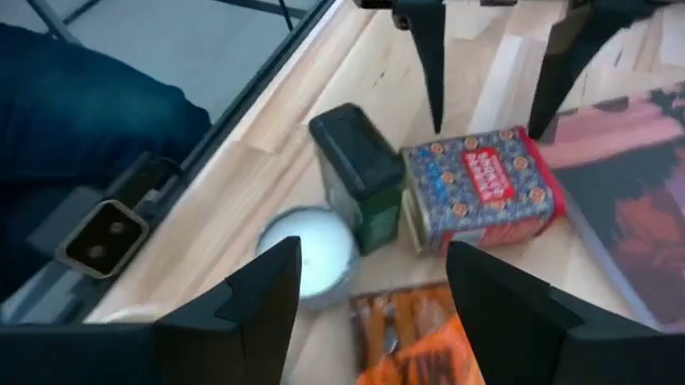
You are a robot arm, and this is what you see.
Input: Quick one: depth of the dark lid at (362, 156)?
[1] 0.089 m
[2] 0.337 m
[3] 0.174 m
[4] 0.046 m
Output: 3
Input: Does a 0.01 m opening suffice to grasp the dark lid at (362, 156) across its width?
[1] No
[2] Yes
Output: 1
